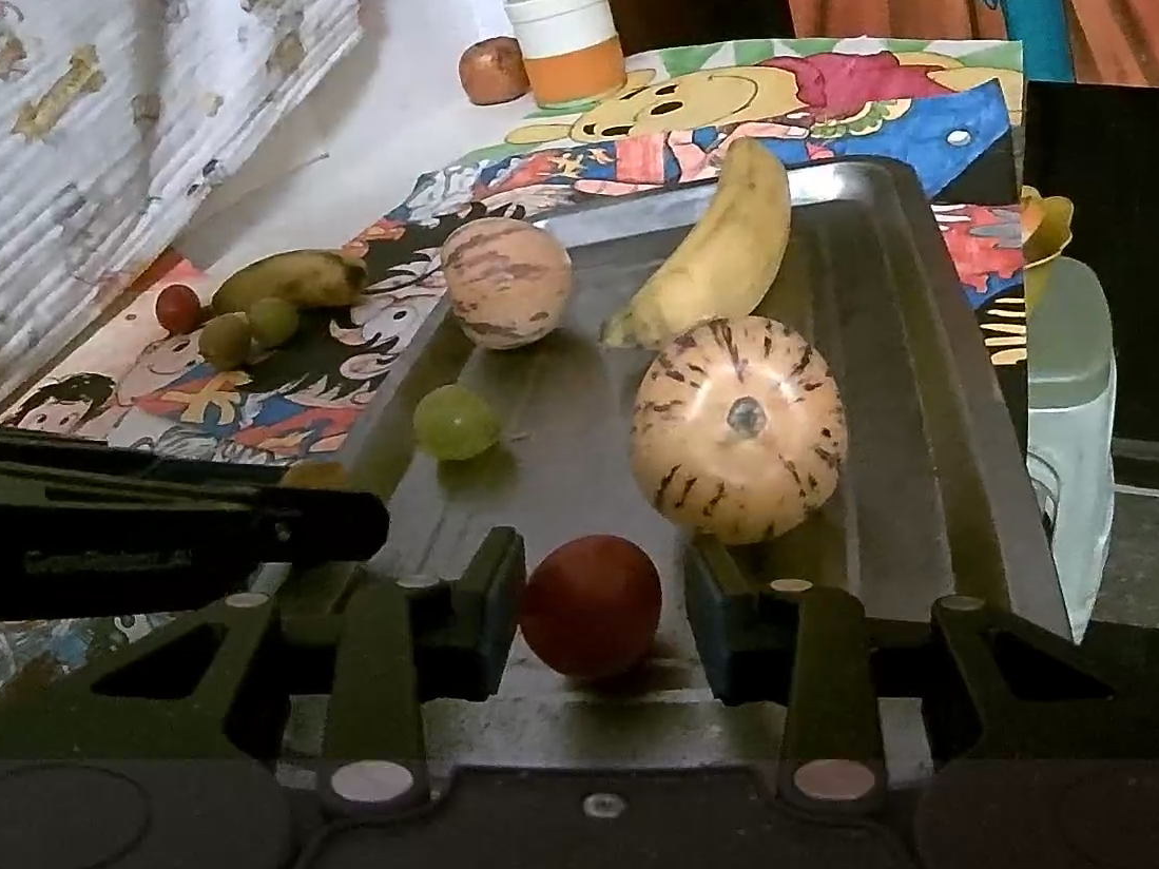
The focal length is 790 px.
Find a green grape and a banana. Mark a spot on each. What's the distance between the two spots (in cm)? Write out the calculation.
Green grape: pixel (458, 425), depth ≈ 24.9 cm
Banana: pixel (728, 263), depth ≈ 26.8 cm
Difference in the image plane ≈ 10.4 cm
Depth difference = 26.8 - 24.9 = 1.9 cm
Straight-line distance = sqrt(difference in the image plane^2 + depth difference^2) = sqrt(10.4^2 + 1.9^2) = 10.6 cm
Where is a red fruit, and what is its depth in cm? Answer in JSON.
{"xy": [593, 596], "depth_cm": 13.5}
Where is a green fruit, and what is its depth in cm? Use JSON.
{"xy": [276, 320], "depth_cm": 36.5}
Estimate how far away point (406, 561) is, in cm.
22.4
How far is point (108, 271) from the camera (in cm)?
42.8
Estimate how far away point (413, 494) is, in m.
0.249
